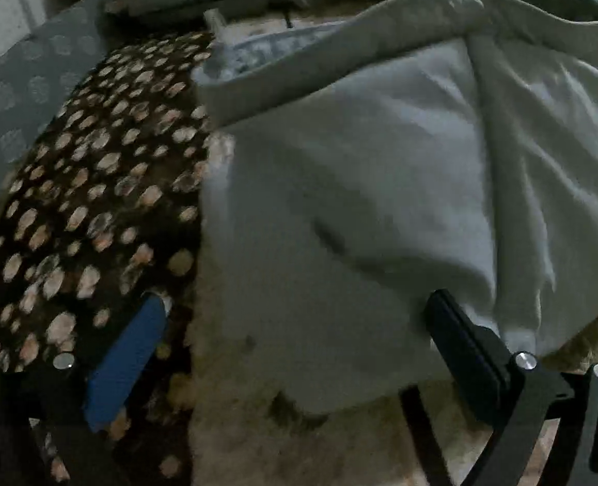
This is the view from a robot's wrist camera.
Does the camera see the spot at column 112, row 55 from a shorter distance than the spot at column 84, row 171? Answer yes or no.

no

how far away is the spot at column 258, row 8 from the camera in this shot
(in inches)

30.0

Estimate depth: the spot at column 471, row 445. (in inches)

7.7

